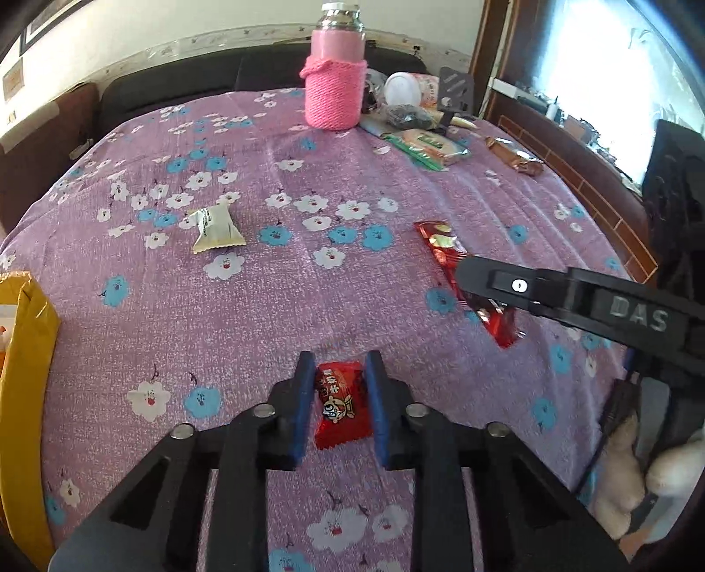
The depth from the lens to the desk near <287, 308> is 15.3 cm.
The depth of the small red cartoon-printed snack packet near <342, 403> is 10.6 cm.
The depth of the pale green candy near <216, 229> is 16.5 cm.
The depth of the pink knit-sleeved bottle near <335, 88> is 27.4 cm.
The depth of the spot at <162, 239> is 17.4 cm.
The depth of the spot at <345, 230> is 19.7 cm.
